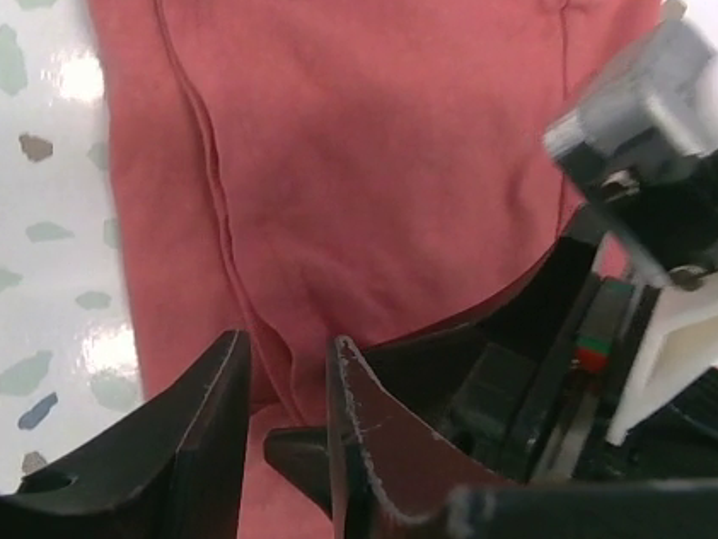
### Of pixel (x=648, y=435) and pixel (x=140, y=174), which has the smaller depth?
That's pixel (x=648, y=435).

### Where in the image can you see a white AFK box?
I don't see any white AFK box in this image.

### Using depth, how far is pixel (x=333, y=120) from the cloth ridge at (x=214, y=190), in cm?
5.2 cm or so.

